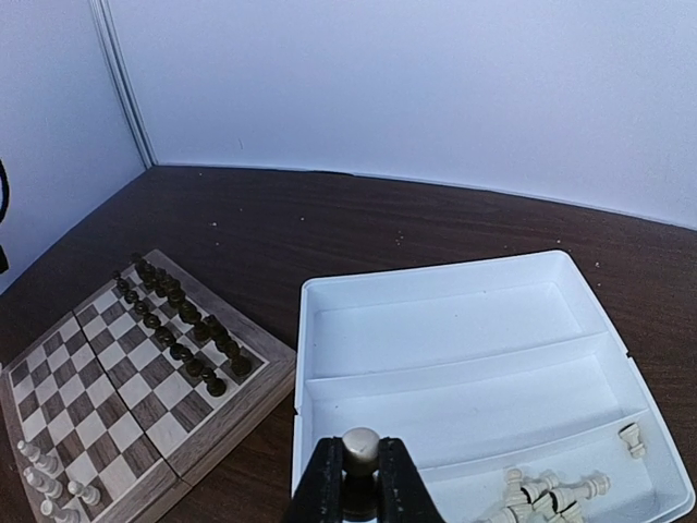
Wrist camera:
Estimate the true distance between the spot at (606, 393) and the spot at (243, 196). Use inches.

21.9

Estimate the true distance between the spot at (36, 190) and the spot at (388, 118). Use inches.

27.5

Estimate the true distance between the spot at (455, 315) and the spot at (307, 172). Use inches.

15.0

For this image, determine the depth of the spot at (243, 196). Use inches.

22.8

